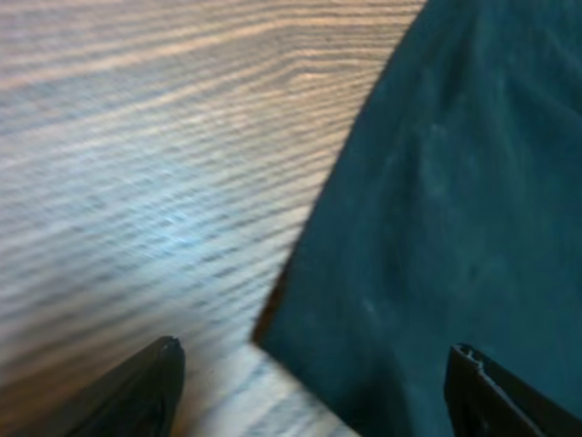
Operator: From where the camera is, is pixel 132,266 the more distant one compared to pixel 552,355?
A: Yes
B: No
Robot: B
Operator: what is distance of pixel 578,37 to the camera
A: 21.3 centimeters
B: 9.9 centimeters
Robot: A
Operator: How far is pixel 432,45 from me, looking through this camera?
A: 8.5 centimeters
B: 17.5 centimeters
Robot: B
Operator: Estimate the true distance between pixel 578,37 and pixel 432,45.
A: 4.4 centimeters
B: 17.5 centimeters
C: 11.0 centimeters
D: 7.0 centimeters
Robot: C
